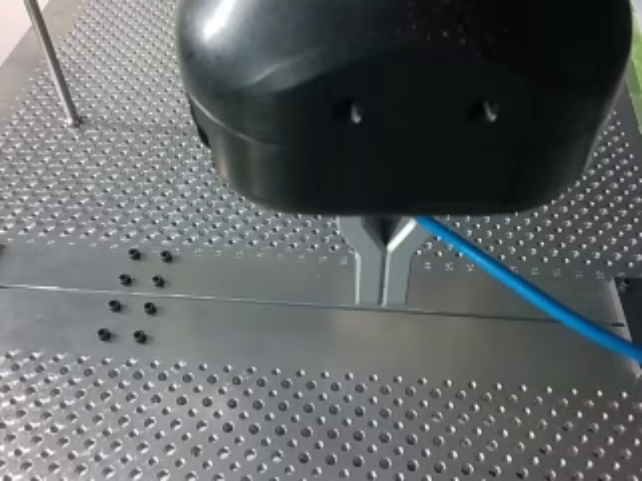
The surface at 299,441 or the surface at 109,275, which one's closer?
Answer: The surface at 299,441 is the nearer one.
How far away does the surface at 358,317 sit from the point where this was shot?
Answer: Roughly 533 mm.
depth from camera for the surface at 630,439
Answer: Somewhere near 456 mm.
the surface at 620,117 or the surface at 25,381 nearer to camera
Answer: The surface at 25,381 is nearer.
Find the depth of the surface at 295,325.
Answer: It's roughly 527 mm from the lens.
